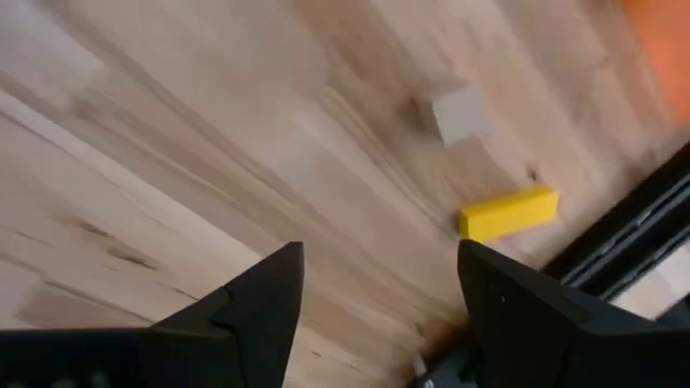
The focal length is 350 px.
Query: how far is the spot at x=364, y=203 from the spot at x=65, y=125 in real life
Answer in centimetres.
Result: Estimated: 18.3cm.
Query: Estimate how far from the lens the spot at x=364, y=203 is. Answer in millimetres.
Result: 251mm, roughly.
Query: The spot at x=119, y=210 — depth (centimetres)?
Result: 21.5cm.
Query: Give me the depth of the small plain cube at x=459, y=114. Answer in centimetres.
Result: It's roughly 20.9cm from the lens.
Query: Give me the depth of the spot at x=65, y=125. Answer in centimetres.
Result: Estimated at 19.0cm.
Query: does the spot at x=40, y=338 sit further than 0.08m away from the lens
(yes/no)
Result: no
